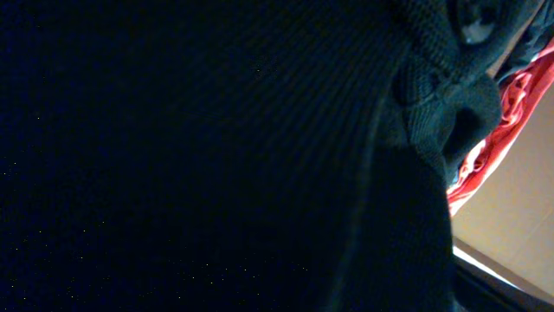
> Need to know how much deeper the spot at pixel <496, 224> is than the spot at pixel <257, 128>.
Approx. 63.1 cm
> Could you estimate how far the spot at pixel <502, 79> is from the camera?
Approx. 37.0 cm
> The spot at pixel <242, 127> vs the spot at pixel <454, 199>, which is nearer the lens?
The spot at pixel <242, 127>
> How much depth separates the spot at pixel <230, 117> from the spot at pixel <526, 170>?
Approx. 57.8 cm
> Estimate the real-world distance between the spot at pixel <242, 127> and the spot at pixel <502, 79>.
Approx. 44.4 cm
